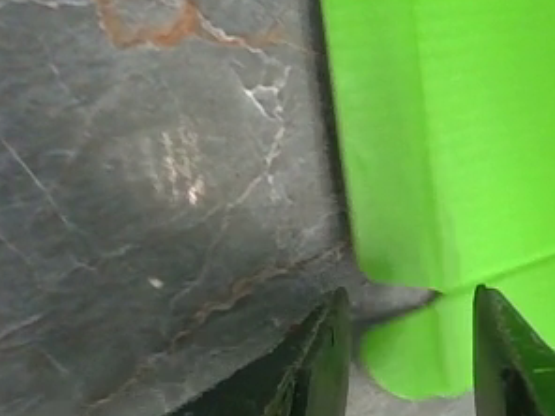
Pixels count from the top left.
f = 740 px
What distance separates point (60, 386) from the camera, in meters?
0.133
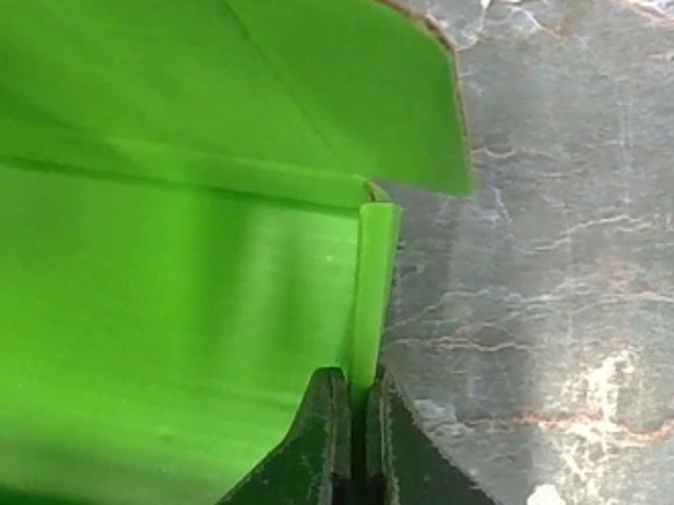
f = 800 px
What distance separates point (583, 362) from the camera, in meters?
0.155
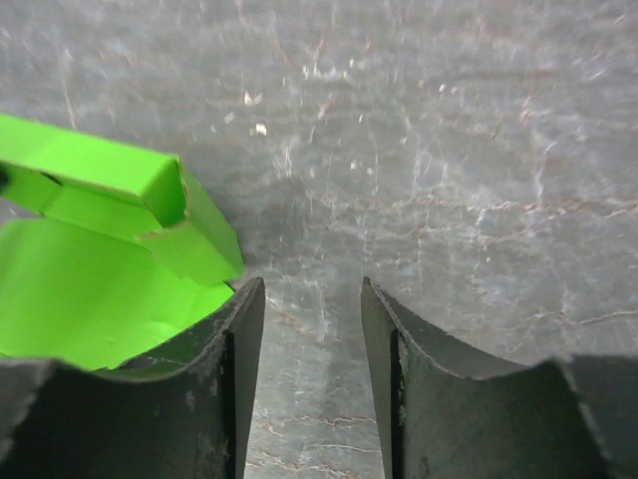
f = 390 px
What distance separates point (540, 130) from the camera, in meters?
0.230
